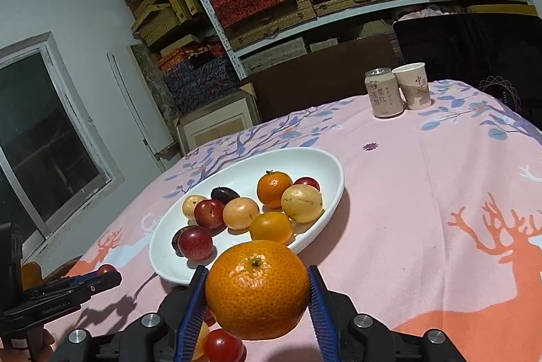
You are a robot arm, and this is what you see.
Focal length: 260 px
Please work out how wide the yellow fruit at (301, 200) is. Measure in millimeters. 39mm
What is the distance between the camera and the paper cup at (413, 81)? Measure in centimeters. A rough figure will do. 37cm
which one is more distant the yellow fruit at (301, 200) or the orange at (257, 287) the yellow fruit
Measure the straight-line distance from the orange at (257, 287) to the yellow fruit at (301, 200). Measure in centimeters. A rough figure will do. 15cm
